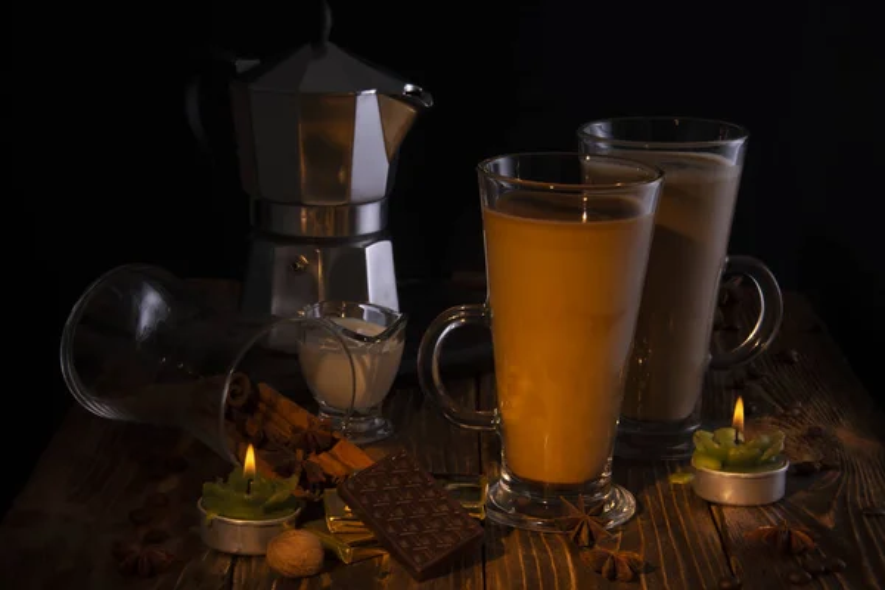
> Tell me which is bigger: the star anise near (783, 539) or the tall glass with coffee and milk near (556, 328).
the tall glass with coffee and milk
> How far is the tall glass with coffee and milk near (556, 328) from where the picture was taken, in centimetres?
80.5 centimeters
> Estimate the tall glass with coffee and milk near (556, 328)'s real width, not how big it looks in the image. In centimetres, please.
7.6 centimeters
